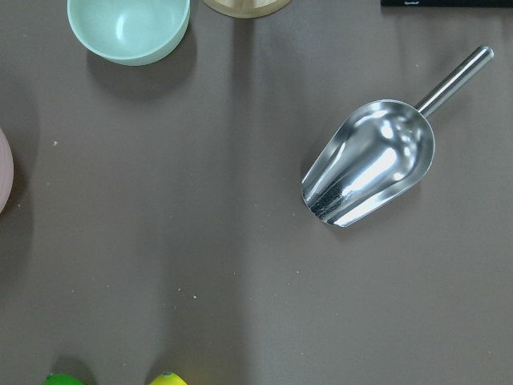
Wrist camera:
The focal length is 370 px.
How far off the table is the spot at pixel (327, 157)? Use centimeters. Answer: 2.3
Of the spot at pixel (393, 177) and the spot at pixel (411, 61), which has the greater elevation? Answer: spot at pixel (393, 177)
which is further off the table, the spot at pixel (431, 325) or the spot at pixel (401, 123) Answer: spot at pixel (401, 123)
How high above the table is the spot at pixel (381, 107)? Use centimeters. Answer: 4.0
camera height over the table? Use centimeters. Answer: 41.9
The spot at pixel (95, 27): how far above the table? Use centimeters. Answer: 3.1
